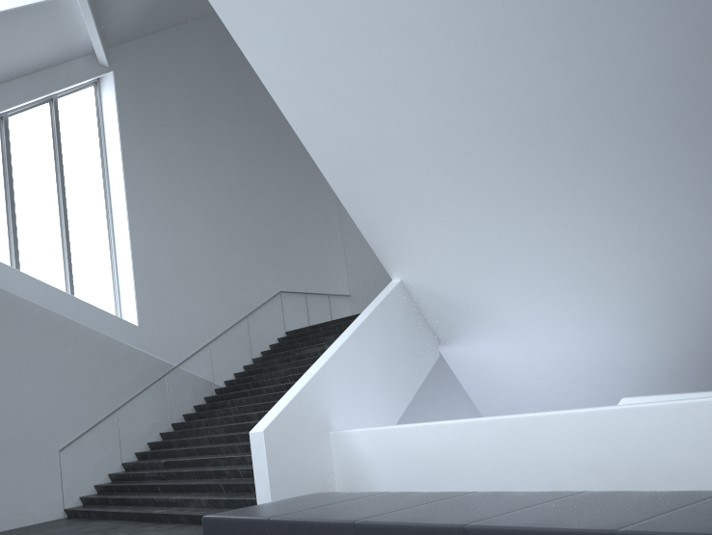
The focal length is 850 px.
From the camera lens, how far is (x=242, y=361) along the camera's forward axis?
21.1 metres

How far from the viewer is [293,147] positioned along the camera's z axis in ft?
81.4

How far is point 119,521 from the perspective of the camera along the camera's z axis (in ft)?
46.0

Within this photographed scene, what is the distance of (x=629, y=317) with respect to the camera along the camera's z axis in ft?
43.9

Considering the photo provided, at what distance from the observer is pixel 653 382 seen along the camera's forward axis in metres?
14.7

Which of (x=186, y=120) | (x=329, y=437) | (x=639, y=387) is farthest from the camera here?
(x=186, y=120)

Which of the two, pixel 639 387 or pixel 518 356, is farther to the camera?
pixel 518 356

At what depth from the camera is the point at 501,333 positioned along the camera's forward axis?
1619cm

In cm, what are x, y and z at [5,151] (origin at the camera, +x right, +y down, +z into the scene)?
(-709, -234, 1713)

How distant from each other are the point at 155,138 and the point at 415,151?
30.7ft

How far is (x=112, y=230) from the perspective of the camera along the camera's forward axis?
19070mm

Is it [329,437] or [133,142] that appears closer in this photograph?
[329,437]

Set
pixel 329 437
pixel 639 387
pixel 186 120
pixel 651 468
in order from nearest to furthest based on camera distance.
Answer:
pixel 651 468
pixel 329 437
pixel 639 387
pixel 186 120

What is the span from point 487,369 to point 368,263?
25.9 feet

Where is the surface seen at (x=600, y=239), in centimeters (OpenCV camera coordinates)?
(343, -39, 1211)

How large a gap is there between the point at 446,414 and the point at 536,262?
10.1 meters

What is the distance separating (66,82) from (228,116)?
5.24 metres

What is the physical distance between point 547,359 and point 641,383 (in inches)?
70.7

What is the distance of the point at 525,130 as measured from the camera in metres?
11.0

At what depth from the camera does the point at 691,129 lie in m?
9.57

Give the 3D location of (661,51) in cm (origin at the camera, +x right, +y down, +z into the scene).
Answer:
(312, -220, 892)

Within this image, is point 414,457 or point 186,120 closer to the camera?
point 414,457

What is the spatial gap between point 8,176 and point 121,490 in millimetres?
6665
